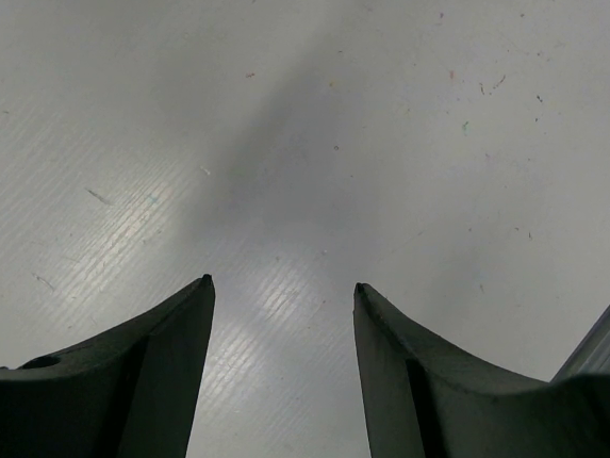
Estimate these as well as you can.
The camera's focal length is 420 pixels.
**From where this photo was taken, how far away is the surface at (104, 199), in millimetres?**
264 millimetres

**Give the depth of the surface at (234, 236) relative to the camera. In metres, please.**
0.285 metres

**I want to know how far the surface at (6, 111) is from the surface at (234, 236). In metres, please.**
0.156 metres

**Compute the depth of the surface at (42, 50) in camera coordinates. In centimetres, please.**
24.7 centimetres

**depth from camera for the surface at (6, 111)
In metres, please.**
0.246 metres

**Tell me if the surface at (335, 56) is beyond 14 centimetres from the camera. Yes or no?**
yes

